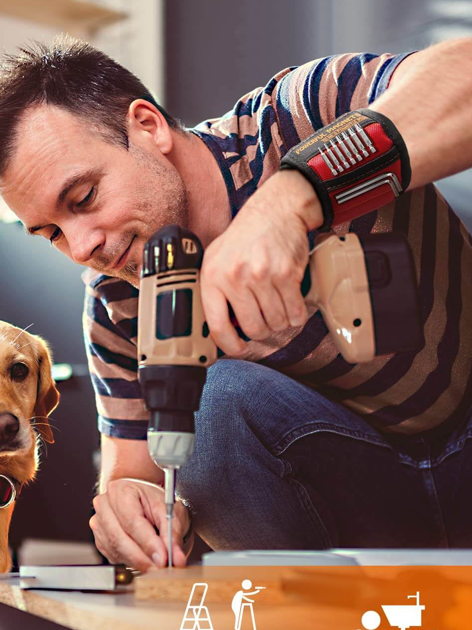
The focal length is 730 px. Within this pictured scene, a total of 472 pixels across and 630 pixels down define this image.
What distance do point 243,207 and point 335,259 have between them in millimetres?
110

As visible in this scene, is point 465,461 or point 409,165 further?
point 465,461

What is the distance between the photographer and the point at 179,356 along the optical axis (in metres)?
0.73

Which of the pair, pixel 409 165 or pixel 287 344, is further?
pixel 287 344

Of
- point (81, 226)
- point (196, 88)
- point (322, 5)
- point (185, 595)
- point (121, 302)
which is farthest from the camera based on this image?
point (196, 88)

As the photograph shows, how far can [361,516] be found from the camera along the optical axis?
1173 millimetres

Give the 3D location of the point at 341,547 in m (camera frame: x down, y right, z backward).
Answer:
(0.39, 0.18, -1.22)

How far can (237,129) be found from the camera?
117 centimetres

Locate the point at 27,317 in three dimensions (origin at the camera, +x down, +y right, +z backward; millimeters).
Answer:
(5, -340, -1183)

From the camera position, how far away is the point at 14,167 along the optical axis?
1.00m

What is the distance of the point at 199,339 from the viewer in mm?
737

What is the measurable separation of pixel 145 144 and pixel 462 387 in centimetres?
62

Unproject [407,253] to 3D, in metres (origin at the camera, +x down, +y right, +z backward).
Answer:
(-0.06, 0.18, -0.76)

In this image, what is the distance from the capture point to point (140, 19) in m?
3.02

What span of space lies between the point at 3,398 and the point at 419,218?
689mm

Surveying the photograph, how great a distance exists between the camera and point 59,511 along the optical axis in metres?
1.11

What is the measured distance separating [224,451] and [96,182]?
453mm

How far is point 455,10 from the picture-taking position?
6.13 feet

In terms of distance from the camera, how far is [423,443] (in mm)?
1161

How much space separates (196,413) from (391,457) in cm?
31

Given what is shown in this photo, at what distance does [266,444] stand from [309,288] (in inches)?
17.3

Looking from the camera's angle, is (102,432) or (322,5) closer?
(102,432)

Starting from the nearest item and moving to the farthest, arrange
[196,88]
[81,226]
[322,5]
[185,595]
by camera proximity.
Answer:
[185,595] < [81,226] < [322,5] < [196,88]
